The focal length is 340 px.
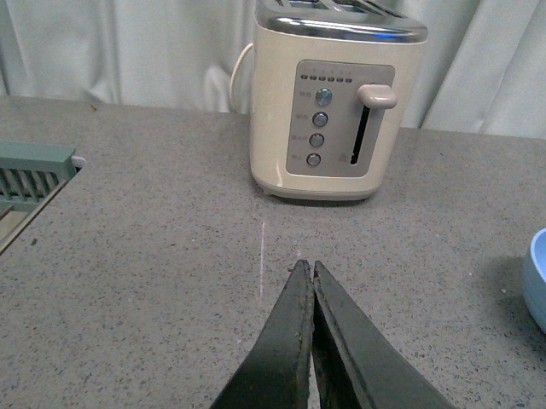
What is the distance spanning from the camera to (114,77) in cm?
57.6

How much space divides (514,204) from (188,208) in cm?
40.2

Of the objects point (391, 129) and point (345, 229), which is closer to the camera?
point (391, 129)

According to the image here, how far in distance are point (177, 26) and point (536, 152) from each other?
24.40 inches

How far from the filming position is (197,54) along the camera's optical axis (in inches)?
21.76

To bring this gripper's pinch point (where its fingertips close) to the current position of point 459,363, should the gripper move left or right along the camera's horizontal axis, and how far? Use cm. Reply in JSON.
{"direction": "right", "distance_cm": 12.6}

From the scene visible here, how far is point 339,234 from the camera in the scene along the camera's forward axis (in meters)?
0.355

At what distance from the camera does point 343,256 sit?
0.329 metres

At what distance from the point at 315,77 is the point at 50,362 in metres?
0.295

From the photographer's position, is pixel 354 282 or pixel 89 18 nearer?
pixel 354 282

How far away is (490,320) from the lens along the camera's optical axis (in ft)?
0.914

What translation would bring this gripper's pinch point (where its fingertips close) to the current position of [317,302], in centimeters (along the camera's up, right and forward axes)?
(-0.4, 0.0, -2.0)

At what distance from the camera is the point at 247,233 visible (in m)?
0.345

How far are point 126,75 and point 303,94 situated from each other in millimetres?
401

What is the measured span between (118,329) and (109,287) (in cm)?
4.4

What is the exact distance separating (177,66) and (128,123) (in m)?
0.125

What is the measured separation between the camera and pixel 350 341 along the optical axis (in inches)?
2.67

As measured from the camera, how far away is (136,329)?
25.0cm

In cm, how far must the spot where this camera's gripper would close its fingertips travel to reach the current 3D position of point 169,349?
17.9

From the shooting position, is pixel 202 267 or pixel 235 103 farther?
pixel 235 103

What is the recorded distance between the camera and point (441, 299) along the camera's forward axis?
29.4 centimetres

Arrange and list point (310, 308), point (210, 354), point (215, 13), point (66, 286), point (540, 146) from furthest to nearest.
point (540, 146), point (215, 13), point (66, 286), point (210, 354), point (310, 308)

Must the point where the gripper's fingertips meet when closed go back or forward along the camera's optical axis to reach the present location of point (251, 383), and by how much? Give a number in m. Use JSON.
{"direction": "back", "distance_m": 0.044}

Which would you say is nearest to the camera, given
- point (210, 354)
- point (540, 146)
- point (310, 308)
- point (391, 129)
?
point (310, 308)

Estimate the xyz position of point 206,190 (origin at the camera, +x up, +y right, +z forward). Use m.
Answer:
(0.023, -0.077, 0.401)

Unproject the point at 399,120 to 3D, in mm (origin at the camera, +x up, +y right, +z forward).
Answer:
(88, 126, 336)

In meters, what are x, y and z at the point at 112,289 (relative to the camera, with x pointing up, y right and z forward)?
(-0.065, -0.132, 0.278)
